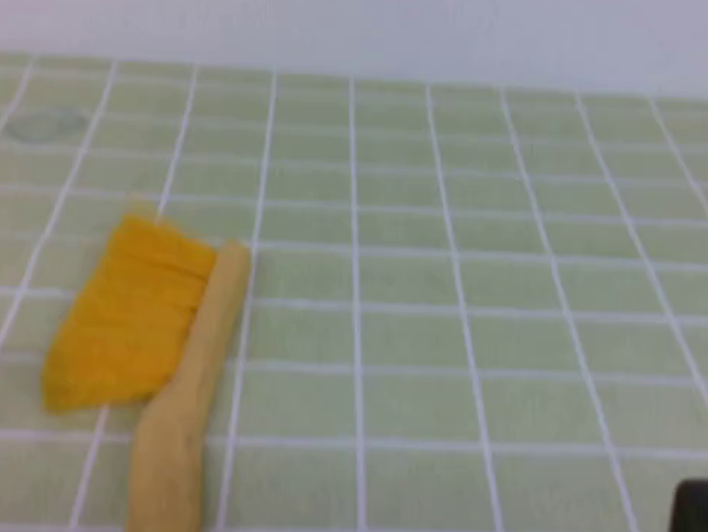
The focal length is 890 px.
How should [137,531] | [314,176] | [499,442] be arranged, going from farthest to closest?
[314,176]
[499,442]
[137,531]

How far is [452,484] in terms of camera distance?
347 mm

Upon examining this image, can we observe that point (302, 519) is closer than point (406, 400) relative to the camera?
Yes

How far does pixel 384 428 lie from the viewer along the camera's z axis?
0.370 m

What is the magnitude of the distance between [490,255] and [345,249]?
81 millimetres

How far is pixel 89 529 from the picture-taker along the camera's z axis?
315 mm

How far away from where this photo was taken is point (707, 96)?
1.979 feet

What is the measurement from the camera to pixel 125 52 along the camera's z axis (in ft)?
1.930

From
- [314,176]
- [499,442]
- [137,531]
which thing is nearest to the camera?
[137,531]

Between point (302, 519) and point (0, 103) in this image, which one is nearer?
point (302, 519)

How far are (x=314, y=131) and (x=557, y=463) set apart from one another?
29.2 centimetres

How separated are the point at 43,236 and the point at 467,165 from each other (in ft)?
0.852

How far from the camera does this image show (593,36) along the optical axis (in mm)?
569

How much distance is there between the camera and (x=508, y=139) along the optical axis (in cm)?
58.4

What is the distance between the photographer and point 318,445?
35.8 cm

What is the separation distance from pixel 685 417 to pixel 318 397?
0.535 feet

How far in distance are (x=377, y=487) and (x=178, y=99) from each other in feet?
1.080

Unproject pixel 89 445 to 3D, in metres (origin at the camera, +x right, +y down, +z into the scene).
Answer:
(-0.103, 0.070, 0.349)

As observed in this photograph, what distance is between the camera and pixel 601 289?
1.552 feet

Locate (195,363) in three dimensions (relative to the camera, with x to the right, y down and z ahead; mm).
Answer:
(-66, 41, 373)

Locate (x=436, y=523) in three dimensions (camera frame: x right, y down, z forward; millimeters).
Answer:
(31, 96, 330)

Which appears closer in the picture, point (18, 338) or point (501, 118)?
point (18, 338)

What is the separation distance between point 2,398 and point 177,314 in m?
0.080
